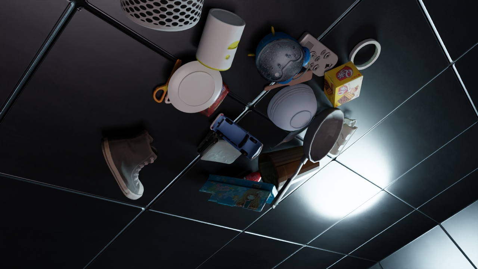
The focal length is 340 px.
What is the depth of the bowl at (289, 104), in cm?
98.9
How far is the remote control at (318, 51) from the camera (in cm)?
90.1
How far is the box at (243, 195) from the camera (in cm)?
106.7
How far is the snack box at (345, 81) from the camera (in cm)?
96.8
